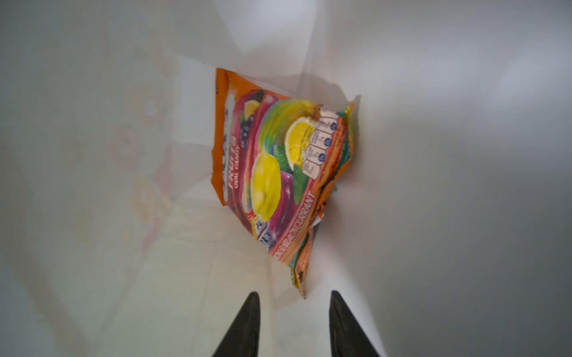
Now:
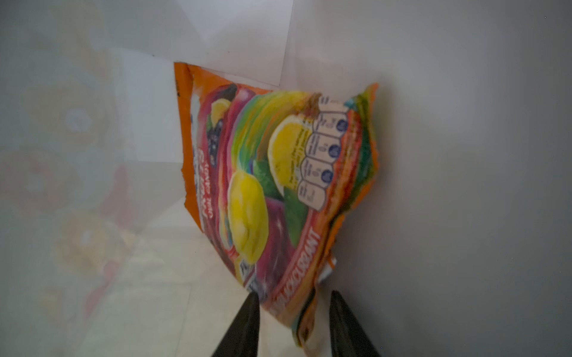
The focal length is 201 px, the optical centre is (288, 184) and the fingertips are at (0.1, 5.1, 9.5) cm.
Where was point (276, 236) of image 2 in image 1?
[285, 199]
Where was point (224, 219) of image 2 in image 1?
[247, 189]
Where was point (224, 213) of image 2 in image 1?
[247, 184]
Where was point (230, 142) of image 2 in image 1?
[258, 132]
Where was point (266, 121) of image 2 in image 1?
[285, 119]
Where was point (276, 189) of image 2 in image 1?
[288, 165]
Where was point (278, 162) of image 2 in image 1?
[291, 147]
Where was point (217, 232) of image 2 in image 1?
[240, 199]
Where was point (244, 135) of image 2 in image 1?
[269, 128]
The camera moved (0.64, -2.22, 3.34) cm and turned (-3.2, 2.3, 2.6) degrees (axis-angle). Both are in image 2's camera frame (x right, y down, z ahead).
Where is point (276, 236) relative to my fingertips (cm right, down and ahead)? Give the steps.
In image 1: (285, 199)
Lens distortion: small
With the camera's turn undone = (285, 199) rotated by (3.2, -2.3, -2.6) degrees = (277, 188)
Parallax in y = 188 - 236 = -48 px
Pixels from centre = 188 - 184 = 4 px
Depth = (focal length * move down - pixels from centre * move ahead) / parallax = (201 * (-2.22) - 4 * 3.34) / (-48) = (-446.22 - 13.36) / (-48) = -459.58 / (-48) = 9.6 cm
Right of the camera ~ -0.6 cm
Down from the camera ~ 2.3 cm
From the fingertips = (right, down, depth) - fingertips = (-0.6, 2.3, 9.6) - (0.1, 5.1, 9.5) = (-0.7, -2.8, 0.1) cm
Would the fingertips close on that exact spot? no
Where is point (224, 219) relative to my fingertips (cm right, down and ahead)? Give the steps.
In image 1: (247, 189)
Lens distortion: small
With the camera's turn undone = (247, 189) rotated by (3.2, -2.3, -2.6) degrees = (239, 180)
Parallax in y = 180 - 219 = -39 px
Pixels from centre = 180 - 184 = -4 px
Depth = (focal length * move down - pixels from centre * move ahead) / parallax = (201 * (-2.22) - (-4) * 3.34) / (-39) = (-446.22 - (-13.36)) / (-39) = -432.86 / (-39) = 11.1 cm
Right of the camera = (x - centre x) * depth / focal length = (224 - 288) * 11.1 / 201 = -3.5 cm
Down from the camera = (y - centre y) * depth / focal length = (219 - 184) * 11.1 / 201 = 1.9 cm
From the fingertips = (right, down, depth) - fingertips = (-3.5, 1.9, 11.1) - (0.1, 5.1, 9.5) = (-3.6, -3.2, 1.6) cm
Would the fingertips close on that exact spot? no
